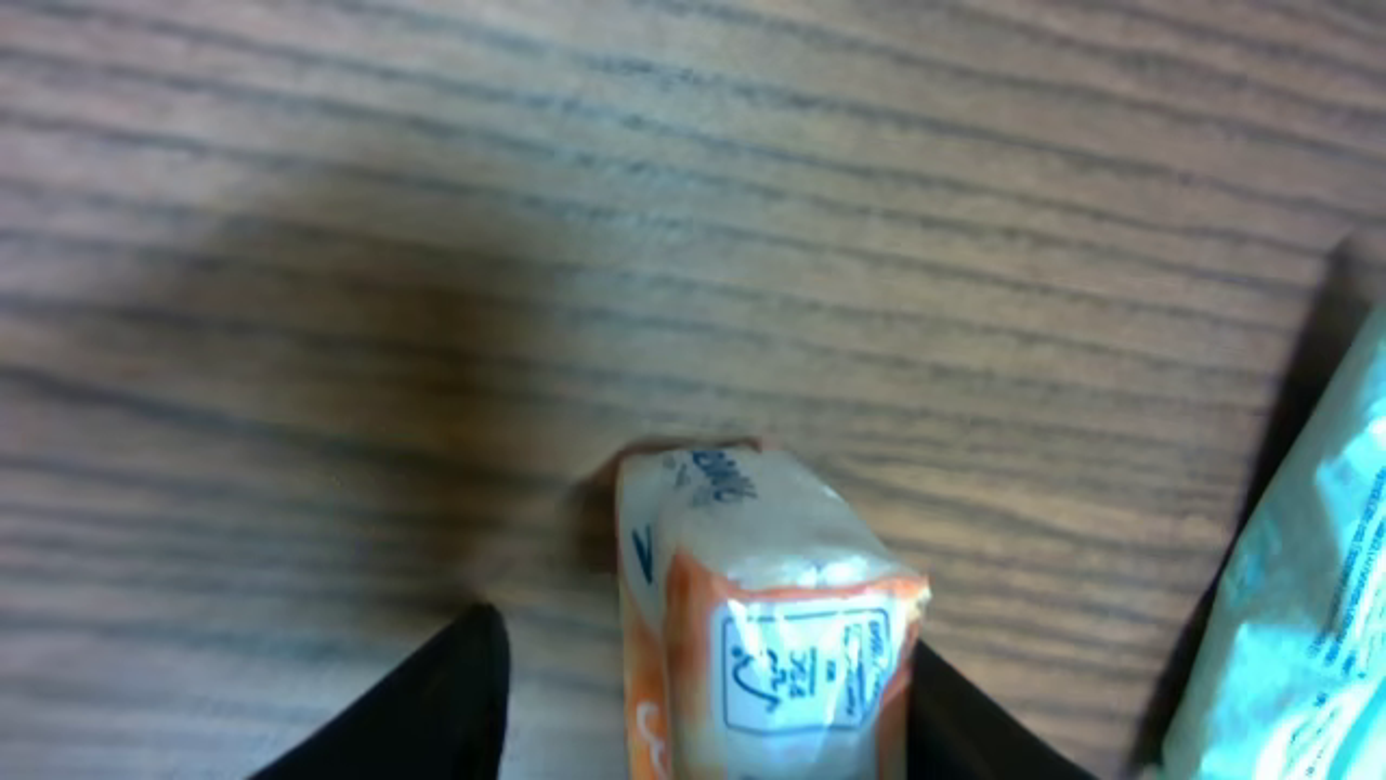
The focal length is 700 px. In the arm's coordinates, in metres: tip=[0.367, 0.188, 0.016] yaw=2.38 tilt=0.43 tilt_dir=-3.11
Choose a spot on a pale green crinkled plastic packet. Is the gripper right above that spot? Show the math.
Pale green crinkled plastic packet: at (1283, 707)
Going straight down, the gripper lands at: (685, 644)
Error right in the image: about 0.120 m
Error up in the image: about -0.031 m
Image right, in the arm's axes = (cos(yaw), sin(yaw)) = (cos(2.38), sin(2.38)) = (-0.724, 0.690)
Image up, in the arm's axes = (-sin(yaw), cos(yaw)) = (-0.690, -0.724)
Move = error right * image right + error up * image up = 0.120 * (-0.724, 0.690) + (-0.031) * (-0.690, -0.724) = (-0.065, 0.105) m
Goal = tip + move = (0.367, 0.188) + (-0.065, 0.105) = (0.302, 0.293) m
Distance to move = sqrt((-0.065)^2 + 0.105^2) = 0.123 m
Lined up (within 0.02 m)? 0.123 >= 0.02, so no
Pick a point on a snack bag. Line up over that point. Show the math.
Snack bag: at (772, 603)
Going straight down, the gripper lands at: (685, 644)
Error right in the image: about 0.000 m
Error up in the image: about 0.017 m
Image right, in the arm's axes = (cos(yaw), sin(yaw)) = (cos(2.38), sin(2.38)) = (-0.724, 0.690)
Image up, in the arm's axes = (-sin(yaw), cos(yaw)) = (-0.690, -0.724)
Move = error right * image right + error up * image up = 0.000 * (-0.724, 0.690) + 0.017 * (-0.690, -0.724) = (-0.012, -0.012) m
Goal = tip + move = (0.367, 0.188) + (-0.012, -0.012) = (0.355, 0.176) m
Distance to move = sqrt((-0.012)^2 + (-0.012)^2) = 0.017 m
Lined up before the move (within 0.02 m)? 0.017 < 0.02, so yes
